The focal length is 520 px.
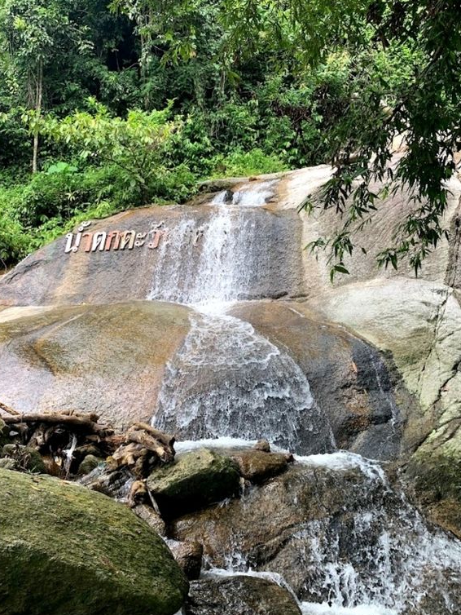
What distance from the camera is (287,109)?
2002 cm

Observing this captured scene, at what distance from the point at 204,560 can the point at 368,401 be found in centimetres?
331

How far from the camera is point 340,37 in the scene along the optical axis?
437 cm

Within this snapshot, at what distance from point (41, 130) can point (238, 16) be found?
1107 centimetres

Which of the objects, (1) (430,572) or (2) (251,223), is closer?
(1) (430,572)

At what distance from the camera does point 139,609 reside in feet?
9.33

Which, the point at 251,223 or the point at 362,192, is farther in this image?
the point at 251,223

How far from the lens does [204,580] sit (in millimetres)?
3826

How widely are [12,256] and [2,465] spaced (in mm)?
11364

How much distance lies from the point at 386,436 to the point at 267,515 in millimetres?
2245

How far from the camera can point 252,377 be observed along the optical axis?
6.91 m

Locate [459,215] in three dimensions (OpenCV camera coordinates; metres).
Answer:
(4.11, -1.65, 9.33)

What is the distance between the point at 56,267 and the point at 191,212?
343cm

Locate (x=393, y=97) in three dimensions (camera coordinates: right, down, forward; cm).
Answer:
(123, -158, 390)

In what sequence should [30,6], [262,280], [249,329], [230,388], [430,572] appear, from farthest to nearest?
[30,6], [262,280], [249,329], [230,388], [430,572]

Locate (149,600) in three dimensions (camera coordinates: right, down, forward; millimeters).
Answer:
(-444, 1602, 2888)

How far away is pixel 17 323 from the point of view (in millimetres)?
8942

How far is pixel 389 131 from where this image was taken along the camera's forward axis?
136 inches

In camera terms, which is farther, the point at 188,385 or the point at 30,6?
the point at 30,6

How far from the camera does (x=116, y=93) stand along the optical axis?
21.2 meters

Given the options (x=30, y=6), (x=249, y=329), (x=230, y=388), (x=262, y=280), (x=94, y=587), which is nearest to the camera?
(x=94, y=587)

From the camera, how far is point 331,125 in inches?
151

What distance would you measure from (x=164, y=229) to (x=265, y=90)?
1173 centimetres
